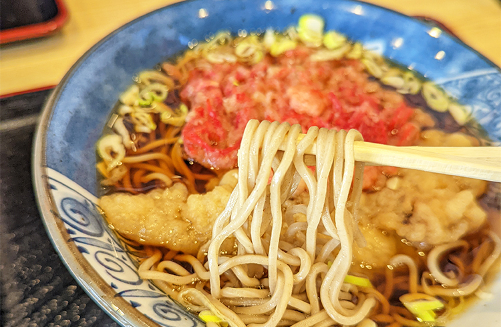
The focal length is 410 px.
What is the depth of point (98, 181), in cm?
18.4
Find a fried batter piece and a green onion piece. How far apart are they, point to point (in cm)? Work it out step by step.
Fried batter piece: pixel (168, 214), depth ~ 17.9 cm
Green onion piece: pixel (421, 305), depth ~ 16.5 cm
Difference in the image plane ~ 10.9 cm
Depth difference = 17.9 - 16.5 = 1.4 cm
Total distance = sqrt(difference in the image plane**2 + depth difference**2) = sqrt(10.9**2 + 1.4**2) = 11.0 cm
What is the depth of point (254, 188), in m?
0.145
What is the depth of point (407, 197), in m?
0.187
